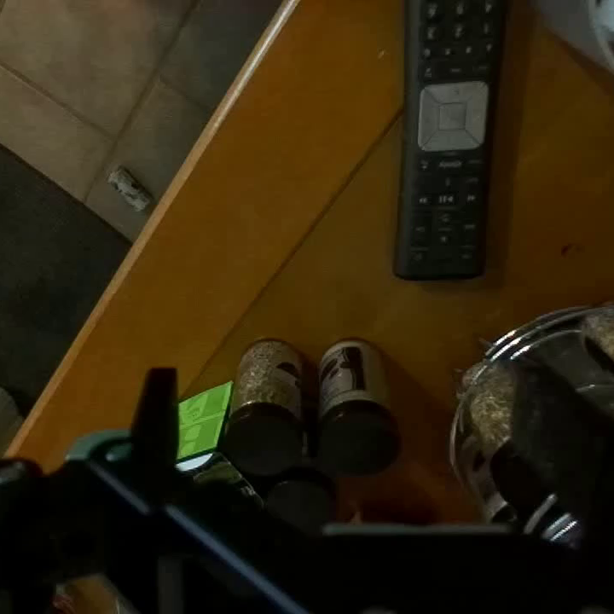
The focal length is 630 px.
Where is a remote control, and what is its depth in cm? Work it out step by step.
Pixel: (448, 171)
Opposite edges: (403, 137), (492, 142)
Span in the image = sqrt((492 - 403)**2 + (142 - 137)**2) = 89 px
Actual span ~ 4.6 cm
Depth = focal length * actual span / span in the image = 630 * 4.6 / 89 = 32.6 cm
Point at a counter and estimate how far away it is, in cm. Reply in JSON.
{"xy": [329, 291], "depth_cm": 41.1}
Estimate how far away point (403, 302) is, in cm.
40.9
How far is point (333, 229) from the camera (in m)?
0.389
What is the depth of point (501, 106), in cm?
34.7
